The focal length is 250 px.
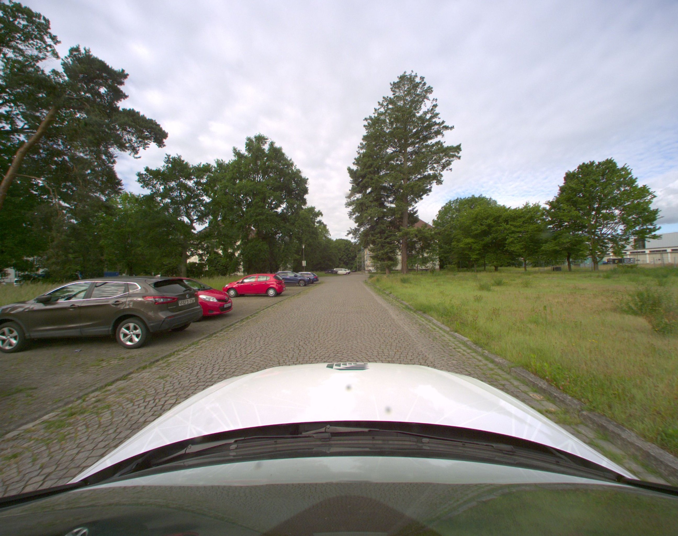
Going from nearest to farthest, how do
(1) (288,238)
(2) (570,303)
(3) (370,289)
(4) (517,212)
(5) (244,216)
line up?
(2) (570,303) → (3) (370,289) → (4) (517,212) → (5) (244,216) → (1) (288,238)

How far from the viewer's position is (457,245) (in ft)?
142

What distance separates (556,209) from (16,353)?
41.4m

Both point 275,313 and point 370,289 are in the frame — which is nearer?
point 275,313

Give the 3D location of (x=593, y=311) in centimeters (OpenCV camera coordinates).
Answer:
(717, 126, 727)

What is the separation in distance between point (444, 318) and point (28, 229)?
108 feet

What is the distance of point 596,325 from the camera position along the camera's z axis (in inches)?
231

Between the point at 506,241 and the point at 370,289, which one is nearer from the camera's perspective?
the point at 370,289

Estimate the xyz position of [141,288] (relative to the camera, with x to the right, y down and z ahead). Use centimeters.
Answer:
(-471, 50, 590)

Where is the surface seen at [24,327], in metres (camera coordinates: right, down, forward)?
(-7.07, 1.32, 5.62)

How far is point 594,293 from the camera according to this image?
11340 millimetres

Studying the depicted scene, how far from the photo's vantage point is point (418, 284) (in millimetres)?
19447

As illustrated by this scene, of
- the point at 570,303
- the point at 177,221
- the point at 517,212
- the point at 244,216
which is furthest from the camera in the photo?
the point at 244,216

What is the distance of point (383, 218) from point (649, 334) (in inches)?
1356

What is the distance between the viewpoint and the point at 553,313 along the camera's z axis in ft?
24.5

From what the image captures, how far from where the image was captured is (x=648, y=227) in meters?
21.9

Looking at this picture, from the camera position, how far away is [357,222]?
39537 mm

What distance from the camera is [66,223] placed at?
20148 mm

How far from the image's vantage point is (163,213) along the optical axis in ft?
96.6

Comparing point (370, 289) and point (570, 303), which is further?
point (370, 289)

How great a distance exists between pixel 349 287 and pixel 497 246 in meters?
33.4

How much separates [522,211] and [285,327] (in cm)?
4190

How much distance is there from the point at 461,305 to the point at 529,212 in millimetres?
35876
